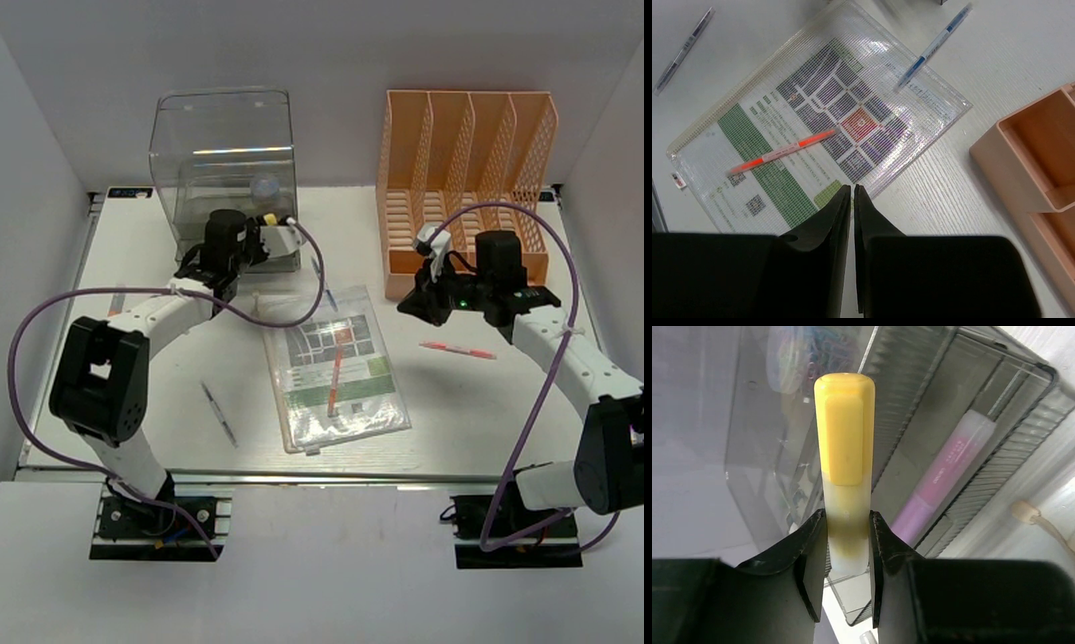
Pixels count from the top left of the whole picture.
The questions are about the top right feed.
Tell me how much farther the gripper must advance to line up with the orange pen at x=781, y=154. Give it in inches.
4.9 in.
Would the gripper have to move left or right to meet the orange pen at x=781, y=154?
Left.
